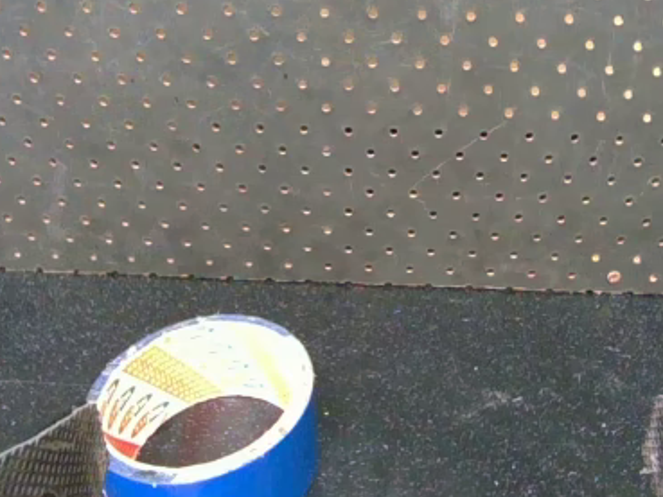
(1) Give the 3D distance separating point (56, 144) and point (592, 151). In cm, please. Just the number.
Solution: 31.3
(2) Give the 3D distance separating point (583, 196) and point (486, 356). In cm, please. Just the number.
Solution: 10.9
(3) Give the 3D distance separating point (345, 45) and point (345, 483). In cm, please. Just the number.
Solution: 21.7
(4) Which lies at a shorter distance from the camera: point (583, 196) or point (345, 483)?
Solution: point (345, 483)
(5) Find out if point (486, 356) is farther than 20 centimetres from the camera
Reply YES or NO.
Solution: YES
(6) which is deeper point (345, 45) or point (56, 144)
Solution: point (56, 144)
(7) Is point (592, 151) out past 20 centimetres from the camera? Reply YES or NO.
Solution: YES
